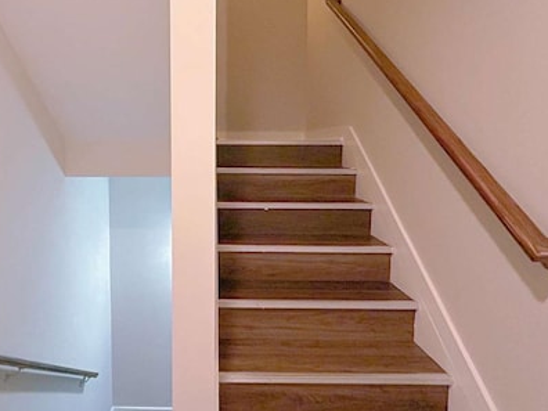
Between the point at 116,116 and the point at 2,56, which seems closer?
the point at 2,56

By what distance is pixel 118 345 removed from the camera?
16.6 feet

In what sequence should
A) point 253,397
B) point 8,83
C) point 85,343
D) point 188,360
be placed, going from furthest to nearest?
point 85,343
point 8,83
point 253,397
point 188,360

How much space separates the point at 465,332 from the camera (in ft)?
5.98

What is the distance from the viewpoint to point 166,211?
4788 millimetres

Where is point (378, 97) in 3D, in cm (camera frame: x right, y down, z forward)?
(51, -54, 250)

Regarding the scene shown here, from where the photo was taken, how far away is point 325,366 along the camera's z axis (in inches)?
73.9

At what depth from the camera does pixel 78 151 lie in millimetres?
2980

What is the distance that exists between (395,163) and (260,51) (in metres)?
2.00

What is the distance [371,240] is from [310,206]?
1.09 ft

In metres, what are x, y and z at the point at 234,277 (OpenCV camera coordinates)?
(-0.19, 0.33, 2.28)

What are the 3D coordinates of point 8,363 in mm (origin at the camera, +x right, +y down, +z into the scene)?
(-1206, 719, 2143)

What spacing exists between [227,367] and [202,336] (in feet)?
1.79

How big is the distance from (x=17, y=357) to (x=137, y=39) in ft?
5.73

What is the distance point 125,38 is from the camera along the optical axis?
224 cm

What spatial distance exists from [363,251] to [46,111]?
1880 mm

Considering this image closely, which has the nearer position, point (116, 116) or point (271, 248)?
point (271, 248)

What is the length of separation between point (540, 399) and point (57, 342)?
8.87ft

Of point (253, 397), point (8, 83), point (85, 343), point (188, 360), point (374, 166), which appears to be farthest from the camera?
point (85, 343)

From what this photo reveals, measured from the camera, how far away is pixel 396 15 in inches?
90.9

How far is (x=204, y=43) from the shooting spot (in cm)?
121

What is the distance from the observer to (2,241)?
2209 mm

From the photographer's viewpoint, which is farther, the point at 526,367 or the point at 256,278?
the point at 256,278
